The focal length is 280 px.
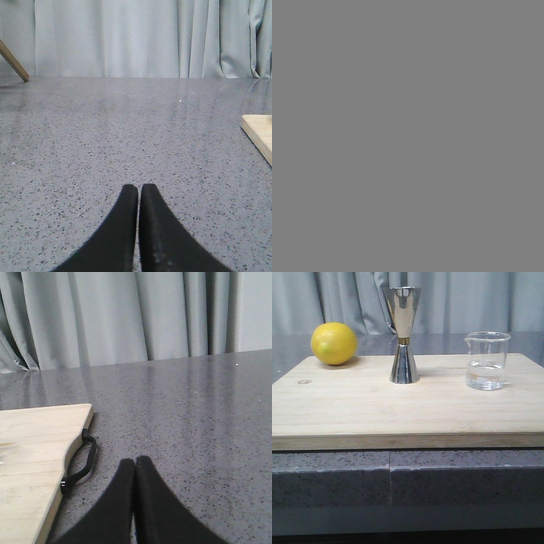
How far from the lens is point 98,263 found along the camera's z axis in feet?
0.205

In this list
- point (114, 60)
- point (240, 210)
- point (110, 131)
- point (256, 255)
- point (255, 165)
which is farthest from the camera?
point (114, 60)

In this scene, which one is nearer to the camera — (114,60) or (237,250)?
(237,250)

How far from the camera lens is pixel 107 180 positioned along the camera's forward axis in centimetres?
29.4

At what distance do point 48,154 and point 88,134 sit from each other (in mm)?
71

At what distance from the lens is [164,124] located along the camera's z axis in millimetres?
434

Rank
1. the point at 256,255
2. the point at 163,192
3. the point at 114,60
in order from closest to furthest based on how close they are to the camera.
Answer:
1. the point at 256,255
2. the point at 163,192
3. the point at 114,60

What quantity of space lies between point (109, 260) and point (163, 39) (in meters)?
0.697

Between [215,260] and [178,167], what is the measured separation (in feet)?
0.836

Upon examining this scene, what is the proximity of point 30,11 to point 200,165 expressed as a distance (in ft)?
1.941

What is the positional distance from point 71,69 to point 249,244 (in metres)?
0.639

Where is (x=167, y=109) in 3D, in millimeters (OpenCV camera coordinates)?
(57, -48, 502)

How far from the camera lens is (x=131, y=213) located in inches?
3.51

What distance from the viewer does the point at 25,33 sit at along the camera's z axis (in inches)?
27.61

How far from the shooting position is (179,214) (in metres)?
0.247

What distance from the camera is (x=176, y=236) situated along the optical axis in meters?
0.074

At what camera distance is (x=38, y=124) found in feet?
1.438

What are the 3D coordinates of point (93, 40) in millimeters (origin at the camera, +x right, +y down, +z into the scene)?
(-108, -246, 709)

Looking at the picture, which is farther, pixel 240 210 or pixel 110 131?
pixel 110 131

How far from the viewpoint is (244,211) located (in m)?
0.250

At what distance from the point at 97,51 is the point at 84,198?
536 mm

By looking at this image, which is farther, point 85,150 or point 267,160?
point 85,150

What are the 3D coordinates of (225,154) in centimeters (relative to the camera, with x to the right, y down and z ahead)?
(11.0, 2.3, 34.6)
